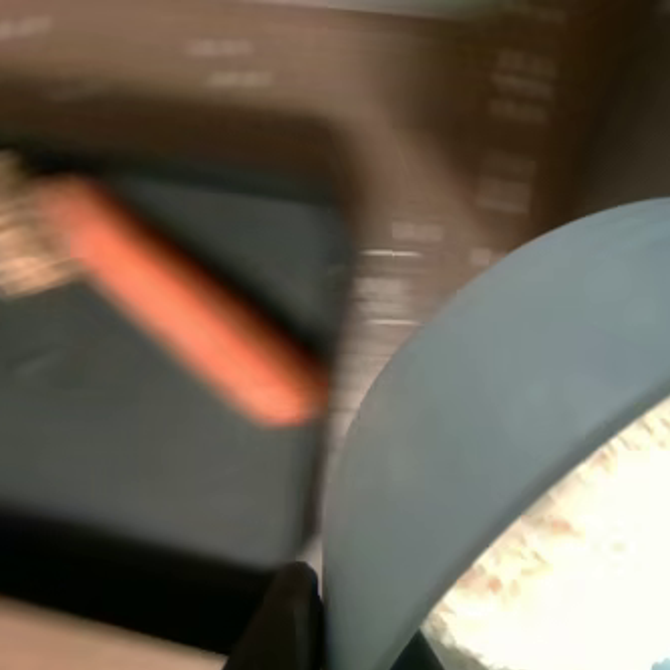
Operator: Which half of the photo could you skip when looking for the carrot, left or right?
Robot: right
Operator: Does the carrot fall inside the right half of the frame?
Robot: no
